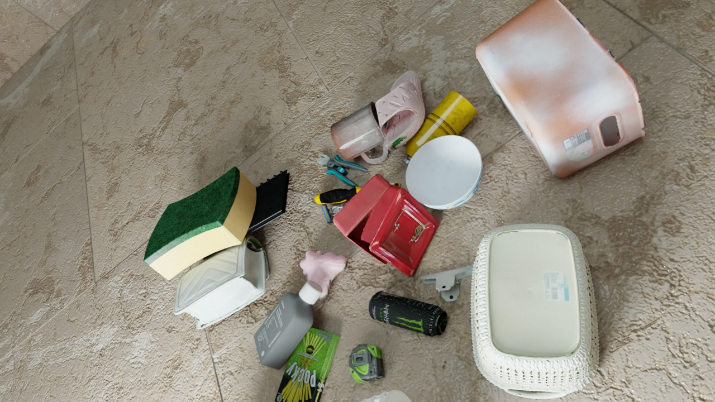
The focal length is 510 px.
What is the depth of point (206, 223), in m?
1.13
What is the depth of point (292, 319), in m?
0.96
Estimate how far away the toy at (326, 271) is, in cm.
102.7
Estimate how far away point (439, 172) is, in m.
0.91
